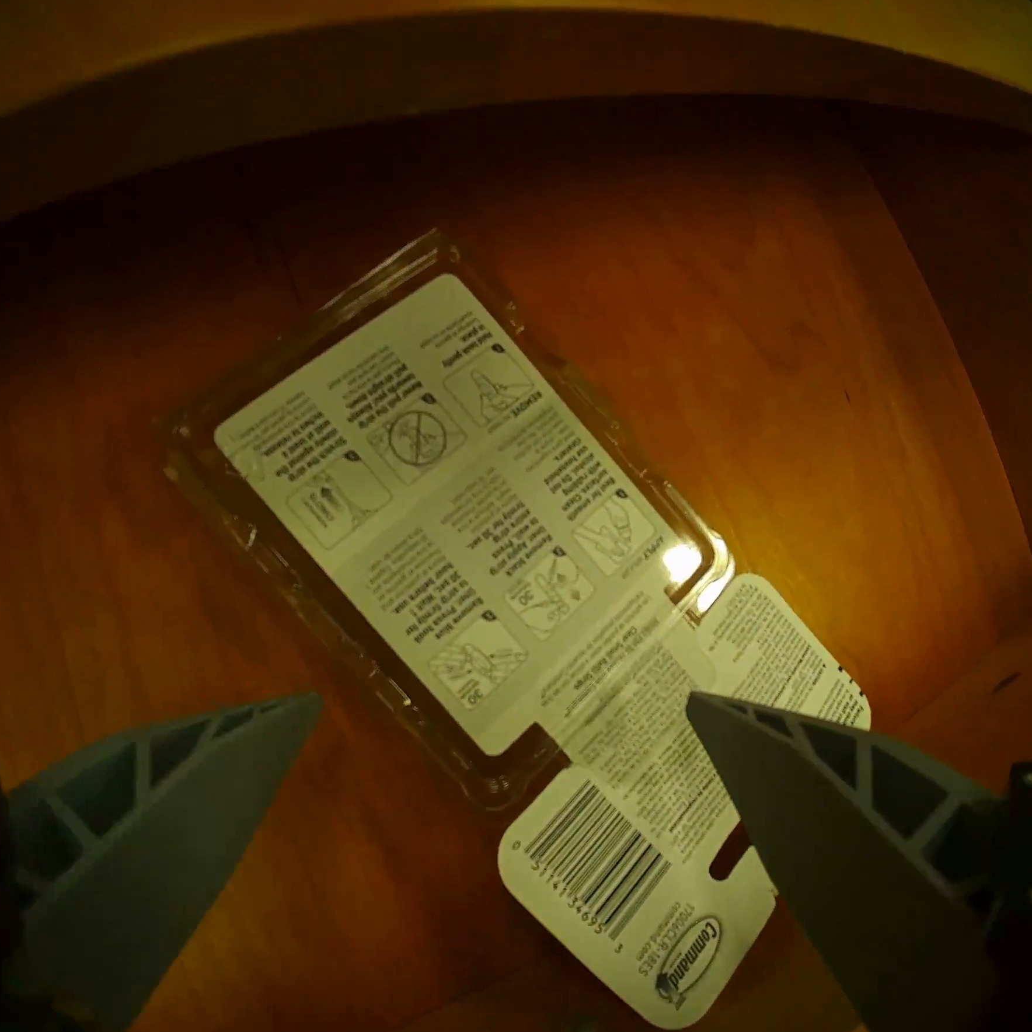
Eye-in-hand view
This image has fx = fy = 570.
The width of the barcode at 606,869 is 2.7cm.
